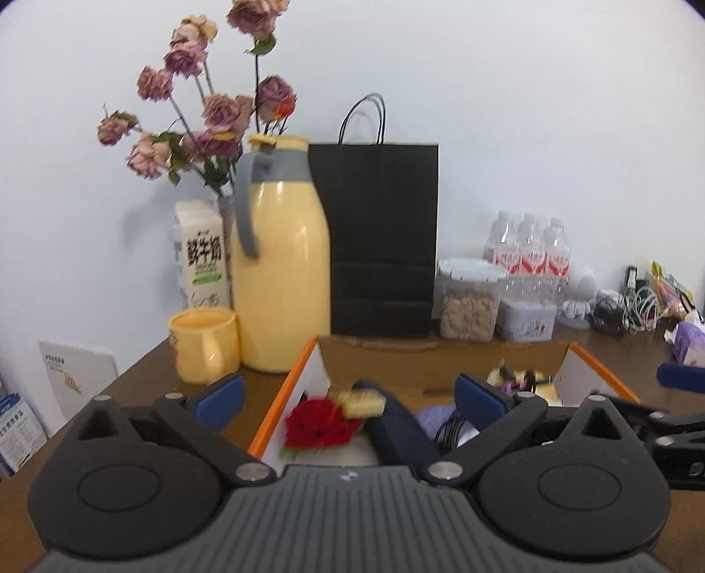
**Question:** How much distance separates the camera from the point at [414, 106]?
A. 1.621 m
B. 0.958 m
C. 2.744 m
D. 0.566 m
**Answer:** D

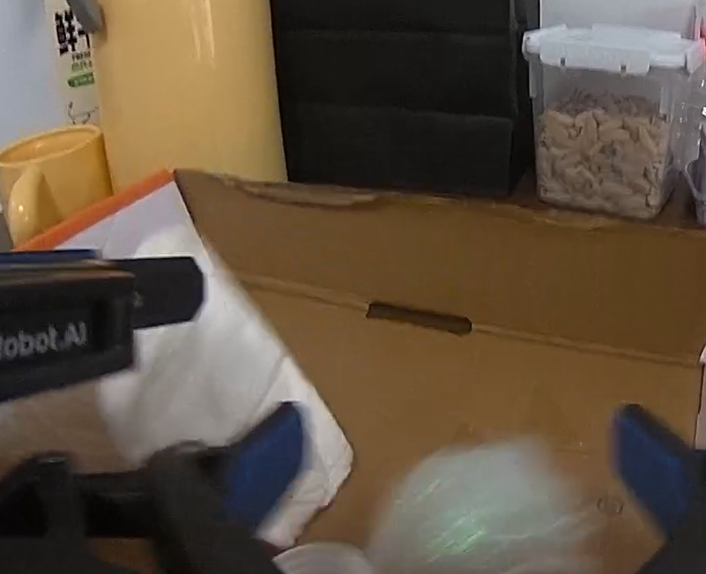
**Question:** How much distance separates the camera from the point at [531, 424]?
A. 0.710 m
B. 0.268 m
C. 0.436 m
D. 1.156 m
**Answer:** B

